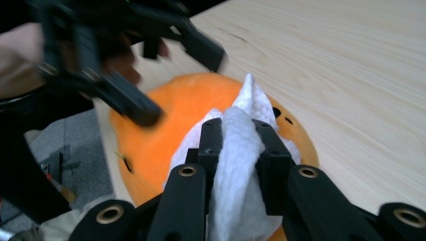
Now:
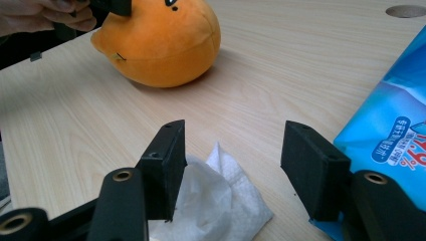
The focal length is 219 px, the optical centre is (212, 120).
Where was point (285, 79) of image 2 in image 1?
out of view
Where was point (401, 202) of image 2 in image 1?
on the gripper
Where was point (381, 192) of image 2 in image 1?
on the gripper
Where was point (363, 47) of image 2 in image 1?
out of view
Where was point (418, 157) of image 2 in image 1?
out of view
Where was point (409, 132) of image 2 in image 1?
out of view
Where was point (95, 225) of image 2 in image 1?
on the gripper
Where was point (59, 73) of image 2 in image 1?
[153, 77]
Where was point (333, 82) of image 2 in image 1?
out of view
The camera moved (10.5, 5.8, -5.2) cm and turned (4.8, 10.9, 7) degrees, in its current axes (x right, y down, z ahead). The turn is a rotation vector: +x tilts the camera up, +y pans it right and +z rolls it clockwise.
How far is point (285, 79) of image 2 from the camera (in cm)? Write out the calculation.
Same point in image 1: out of view, so can't triangulate
Depth ≈ 25.2 cm
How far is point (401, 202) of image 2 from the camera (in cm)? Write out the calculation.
Same point in image 1: it moves with the camera, so can't triangulate
Depth ≈ 5.4 cm
